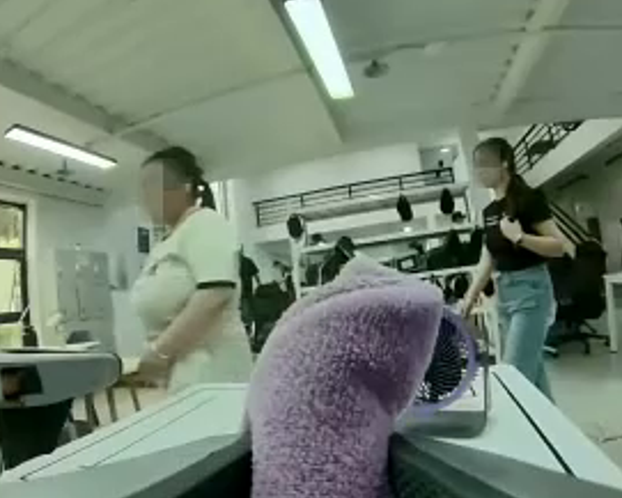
In the real scene, pixel (460, 232) and pixel (104, 278) are separated by 4.68 m, point to point.
Along the camera's viewing axis, pixel (104, 278) is 4.57 m out.
Measured in 3D, the distance from pixel (111, 44) to pixel (595, 301) is 4.84 m.
